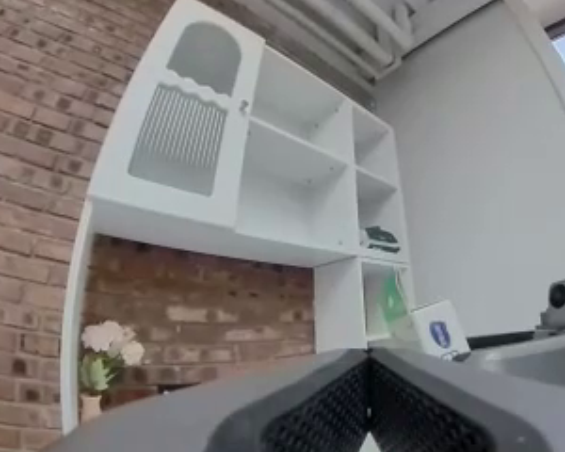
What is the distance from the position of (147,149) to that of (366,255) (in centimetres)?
72.4

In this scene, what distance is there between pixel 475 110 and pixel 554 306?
4.808ft

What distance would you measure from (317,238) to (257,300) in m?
0.317

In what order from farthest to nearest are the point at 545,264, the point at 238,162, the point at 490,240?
the point at 490,240
the point at 545,264
the point at 238,162

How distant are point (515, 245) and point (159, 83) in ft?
4.498

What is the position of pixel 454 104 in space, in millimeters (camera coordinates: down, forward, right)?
(-684, 1283, 926)

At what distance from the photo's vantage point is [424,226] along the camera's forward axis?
130.8 cm

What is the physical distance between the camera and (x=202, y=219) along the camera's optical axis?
0.653 meters

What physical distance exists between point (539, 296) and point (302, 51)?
72.06 inches

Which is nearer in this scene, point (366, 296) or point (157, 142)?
point (157, 142)

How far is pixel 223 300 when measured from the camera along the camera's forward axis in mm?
981

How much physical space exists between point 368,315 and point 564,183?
3.399ft

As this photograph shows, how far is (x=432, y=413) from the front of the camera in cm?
6.4

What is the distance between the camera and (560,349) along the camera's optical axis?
91mm

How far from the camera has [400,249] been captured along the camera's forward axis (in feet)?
3.512

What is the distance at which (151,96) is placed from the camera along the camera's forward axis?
0.652m

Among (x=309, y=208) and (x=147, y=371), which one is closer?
(x=147, y=371)

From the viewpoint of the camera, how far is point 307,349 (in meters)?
1.094

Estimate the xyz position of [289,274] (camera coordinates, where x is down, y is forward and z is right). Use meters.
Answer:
(0.191, 1.144, 0.023)

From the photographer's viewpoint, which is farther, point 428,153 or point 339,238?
point 428,153

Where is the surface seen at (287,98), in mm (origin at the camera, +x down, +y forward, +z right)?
(-533, 1145, 2)

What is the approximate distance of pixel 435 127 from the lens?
1.364 meters

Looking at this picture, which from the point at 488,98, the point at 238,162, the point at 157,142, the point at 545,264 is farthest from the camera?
the point at 488,98
